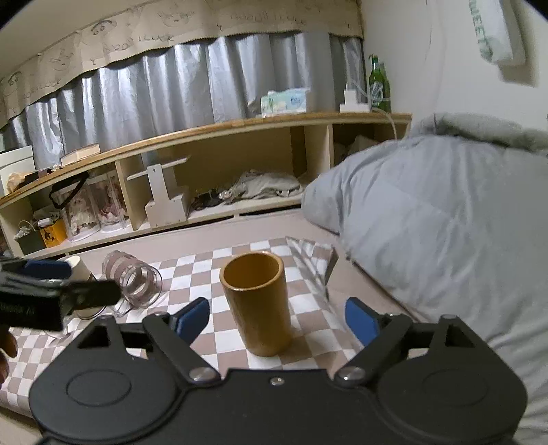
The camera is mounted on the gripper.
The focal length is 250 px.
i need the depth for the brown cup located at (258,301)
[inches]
roughly 9.9 in

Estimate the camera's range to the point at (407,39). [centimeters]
roughly 64.4 cm

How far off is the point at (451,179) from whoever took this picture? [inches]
roughly 15.4 in

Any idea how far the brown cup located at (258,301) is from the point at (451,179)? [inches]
roughly 16.1 in

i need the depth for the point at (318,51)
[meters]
roughly 0.884 m

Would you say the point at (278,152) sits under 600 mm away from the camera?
nope

